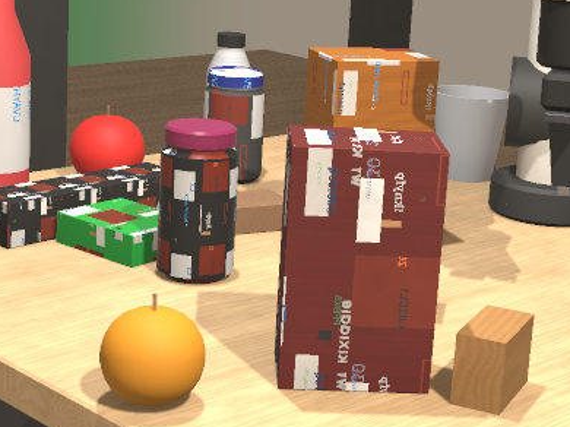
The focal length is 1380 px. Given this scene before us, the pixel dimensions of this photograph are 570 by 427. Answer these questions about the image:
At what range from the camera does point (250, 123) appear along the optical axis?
135.2 cm

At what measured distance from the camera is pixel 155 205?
1232mm

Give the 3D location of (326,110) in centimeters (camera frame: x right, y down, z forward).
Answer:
(3.4, -8.5, 114.3)

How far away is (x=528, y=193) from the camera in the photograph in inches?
50.36

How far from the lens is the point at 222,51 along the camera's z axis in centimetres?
145.2

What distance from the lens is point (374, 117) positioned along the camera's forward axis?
44.94 inches

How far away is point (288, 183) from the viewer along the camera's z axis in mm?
853

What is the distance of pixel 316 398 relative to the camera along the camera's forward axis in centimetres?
86.5

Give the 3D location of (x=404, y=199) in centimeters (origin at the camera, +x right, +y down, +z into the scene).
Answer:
(7.3, -0.8, 84.5)

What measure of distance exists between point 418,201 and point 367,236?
3.8 centimetres

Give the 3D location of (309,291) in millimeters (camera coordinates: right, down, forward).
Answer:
(15, 48, 858)

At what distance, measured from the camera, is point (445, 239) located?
1.224m

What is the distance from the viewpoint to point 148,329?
814mm
